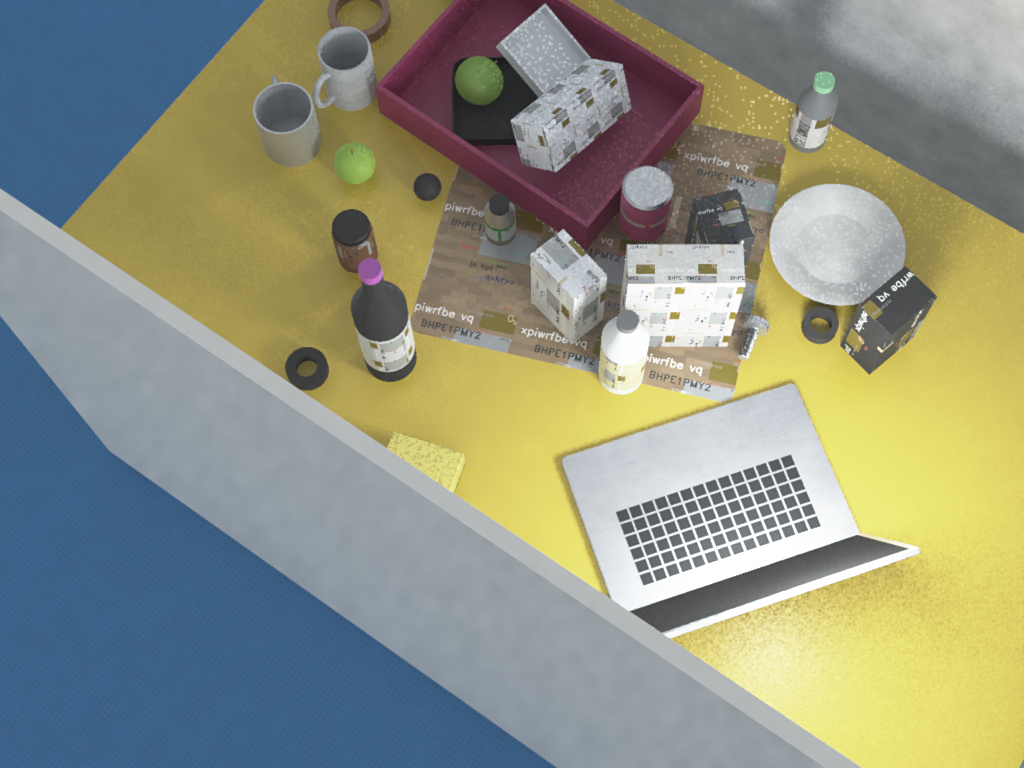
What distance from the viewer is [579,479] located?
216.1 cm

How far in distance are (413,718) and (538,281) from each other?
95.7 cm

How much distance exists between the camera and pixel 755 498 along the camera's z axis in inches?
84.45

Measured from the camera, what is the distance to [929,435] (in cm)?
218.8

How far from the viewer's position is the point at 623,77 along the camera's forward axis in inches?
91.30

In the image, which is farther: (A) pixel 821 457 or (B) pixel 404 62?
(B) pixel 404 62

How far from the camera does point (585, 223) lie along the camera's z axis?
2.237m

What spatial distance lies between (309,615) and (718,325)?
3.465 ft

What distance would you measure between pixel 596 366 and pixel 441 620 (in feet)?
1.410

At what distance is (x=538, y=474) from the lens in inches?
85.71

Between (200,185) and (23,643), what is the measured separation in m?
0.992

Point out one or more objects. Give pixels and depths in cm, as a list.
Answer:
- bottle (814,114): 225.7 cm
- mug (350,82): 232.6 cm

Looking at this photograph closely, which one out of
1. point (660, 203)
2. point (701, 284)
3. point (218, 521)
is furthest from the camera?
point (218, 521)

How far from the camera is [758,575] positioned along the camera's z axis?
6.714 ft

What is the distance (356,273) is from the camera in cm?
229.0

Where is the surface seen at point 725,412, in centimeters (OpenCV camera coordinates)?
(30.6, 4.1, 219.4)

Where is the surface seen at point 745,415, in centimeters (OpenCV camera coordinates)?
(33.4, 4.5, 219.1)

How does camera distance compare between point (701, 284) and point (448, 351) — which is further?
point (448, 351)
